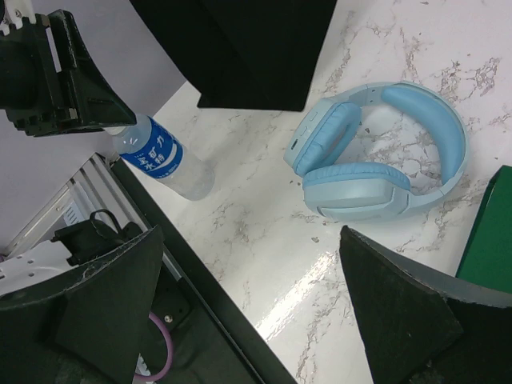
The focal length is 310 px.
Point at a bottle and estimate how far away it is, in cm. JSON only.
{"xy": [145, 144], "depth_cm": 37.6}
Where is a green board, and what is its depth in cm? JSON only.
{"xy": [486, 264], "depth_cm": 29.2}
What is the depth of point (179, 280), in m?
0.47
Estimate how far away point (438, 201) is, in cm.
34.6
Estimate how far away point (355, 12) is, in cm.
53.2
